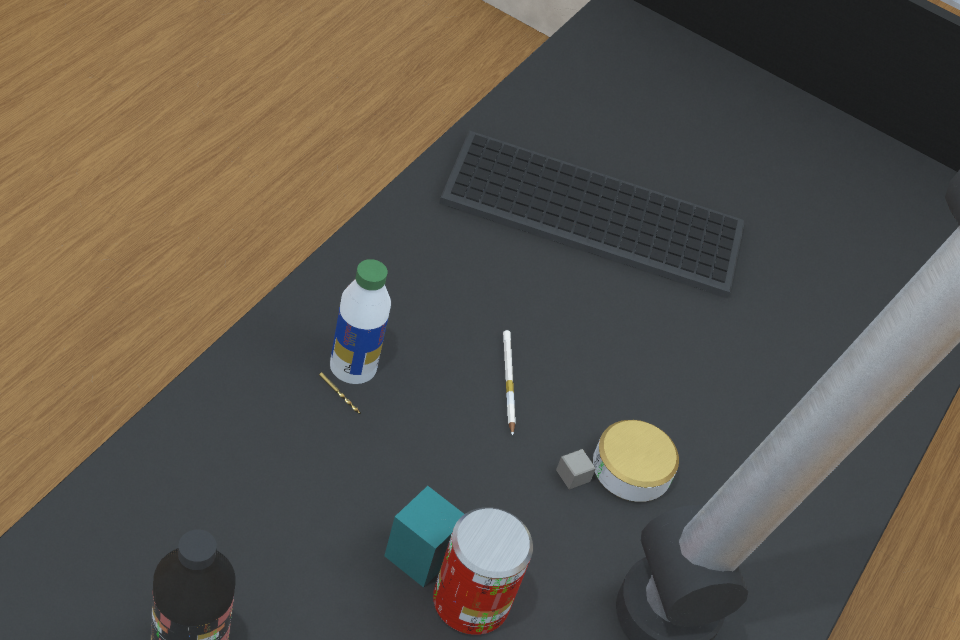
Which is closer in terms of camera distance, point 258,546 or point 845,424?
point 845,424

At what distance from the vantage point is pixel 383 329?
1482mm

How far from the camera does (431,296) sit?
1.631 meters

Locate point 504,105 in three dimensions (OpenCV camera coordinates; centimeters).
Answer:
(3.1, -27.5, 187.2)

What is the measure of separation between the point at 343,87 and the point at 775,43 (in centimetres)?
142.4

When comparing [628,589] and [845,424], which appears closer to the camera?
[845,424]

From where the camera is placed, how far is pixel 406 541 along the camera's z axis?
4.459 ft

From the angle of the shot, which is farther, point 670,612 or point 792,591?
point 792,591

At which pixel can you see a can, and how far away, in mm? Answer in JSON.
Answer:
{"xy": [635, 460], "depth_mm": 1489}

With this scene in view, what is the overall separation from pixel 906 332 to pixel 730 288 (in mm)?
613

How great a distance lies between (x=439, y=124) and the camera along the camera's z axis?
126.15 inches

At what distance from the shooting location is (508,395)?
1.550m

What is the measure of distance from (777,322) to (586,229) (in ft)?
0.815

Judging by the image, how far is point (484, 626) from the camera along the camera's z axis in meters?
1.348

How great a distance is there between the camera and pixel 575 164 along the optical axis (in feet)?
5.982

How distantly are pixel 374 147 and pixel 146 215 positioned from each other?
52.4cm

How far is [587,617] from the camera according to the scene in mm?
1398

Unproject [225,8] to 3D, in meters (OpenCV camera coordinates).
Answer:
(-0.580, -0.710, 3.326)
